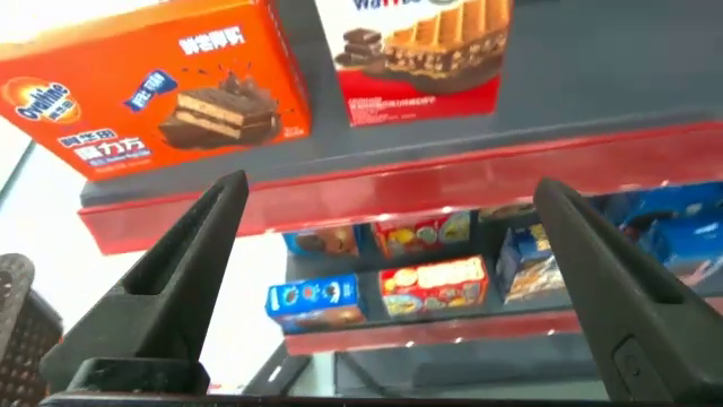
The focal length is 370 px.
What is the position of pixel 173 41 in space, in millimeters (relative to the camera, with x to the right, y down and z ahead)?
(-99, -87, 193)

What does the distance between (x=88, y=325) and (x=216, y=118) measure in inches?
7.46

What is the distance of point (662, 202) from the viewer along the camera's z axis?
0.491 metres

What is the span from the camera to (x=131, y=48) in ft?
0.636

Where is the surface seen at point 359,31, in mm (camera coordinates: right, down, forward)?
(-1, -92, 194)

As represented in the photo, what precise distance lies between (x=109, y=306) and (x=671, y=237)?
57.3cm

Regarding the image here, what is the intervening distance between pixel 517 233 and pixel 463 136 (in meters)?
0.272

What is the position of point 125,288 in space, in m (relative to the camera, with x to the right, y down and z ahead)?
(-0.050, 0.017, 0.078)

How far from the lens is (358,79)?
22.2cm

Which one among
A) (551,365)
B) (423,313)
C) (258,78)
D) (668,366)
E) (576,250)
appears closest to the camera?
(668,366)

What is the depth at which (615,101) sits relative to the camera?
0.226 m

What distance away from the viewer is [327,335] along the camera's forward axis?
0.586 m

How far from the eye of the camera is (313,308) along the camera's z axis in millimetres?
525

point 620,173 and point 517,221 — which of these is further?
point 517,221

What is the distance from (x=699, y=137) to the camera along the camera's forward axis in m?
0.217

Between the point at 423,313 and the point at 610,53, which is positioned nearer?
the point at 610,53

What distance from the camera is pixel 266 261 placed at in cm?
67.8

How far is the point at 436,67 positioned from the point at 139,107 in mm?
181

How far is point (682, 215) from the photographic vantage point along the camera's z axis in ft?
1.582

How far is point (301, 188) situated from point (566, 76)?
190 mm

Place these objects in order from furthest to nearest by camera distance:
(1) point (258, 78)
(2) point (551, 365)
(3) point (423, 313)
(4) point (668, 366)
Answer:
1. (2) point (551, 365)
2. (3) point (423, 313)
3. (1) point (258, 78)
4. (4) point (668, 366)

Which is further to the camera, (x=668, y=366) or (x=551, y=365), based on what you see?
(x=551, y=365)

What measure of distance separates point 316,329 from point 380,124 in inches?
16.49
